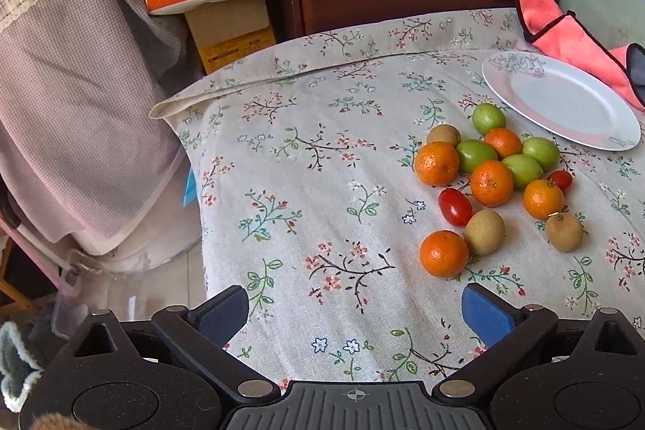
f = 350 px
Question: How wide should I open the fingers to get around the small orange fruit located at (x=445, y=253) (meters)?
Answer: That'd be about 0.030 m.

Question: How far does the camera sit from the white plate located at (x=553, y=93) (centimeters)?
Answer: Maybe 34.3 cm.

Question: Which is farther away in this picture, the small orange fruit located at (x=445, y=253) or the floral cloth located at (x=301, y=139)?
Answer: The floral cloth is farther.

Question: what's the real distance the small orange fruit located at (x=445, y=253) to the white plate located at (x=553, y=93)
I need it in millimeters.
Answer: 280 mm or so.

